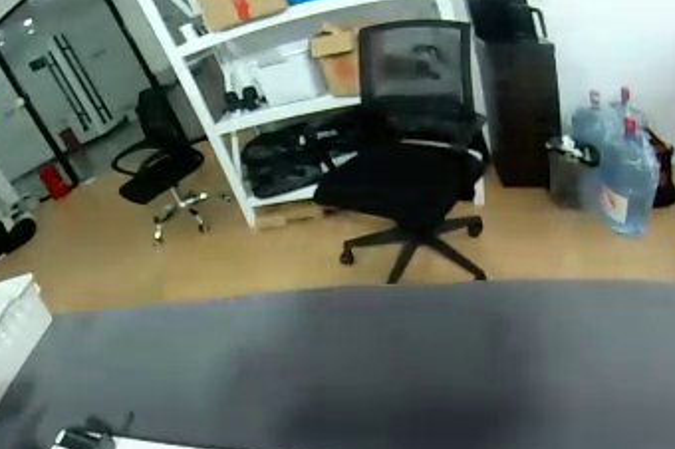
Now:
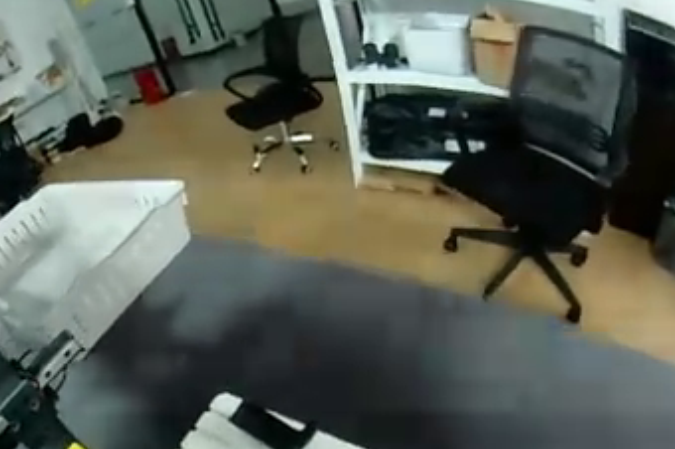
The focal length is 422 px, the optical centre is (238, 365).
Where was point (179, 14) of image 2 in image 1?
[68, 105]
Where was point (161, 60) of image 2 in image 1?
[61, 153]
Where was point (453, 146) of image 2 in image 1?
[326, 165]
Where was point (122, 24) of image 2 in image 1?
[17, 125]
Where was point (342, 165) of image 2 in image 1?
[236, 215]
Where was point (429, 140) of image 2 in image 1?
[306, 166]
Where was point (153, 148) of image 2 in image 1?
[64, 241]
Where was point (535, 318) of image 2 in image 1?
[320, 291]
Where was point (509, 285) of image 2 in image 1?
[409, 275]
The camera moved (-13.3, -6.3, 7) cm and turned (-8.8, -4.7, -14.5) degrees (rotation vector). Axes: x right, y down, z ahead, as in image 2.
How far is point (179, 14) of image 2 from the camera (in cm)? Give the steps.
Match in image 1: (68, 105)
Lens distortion: too large to triangulate
Estimated depth ≈ 305.1 cm
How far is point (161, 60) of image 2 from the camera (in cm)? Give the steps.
Match in image 1: (61, 153)
Lens distortion: too large to triangulate
Estimated depth ≈ 358.6 cm
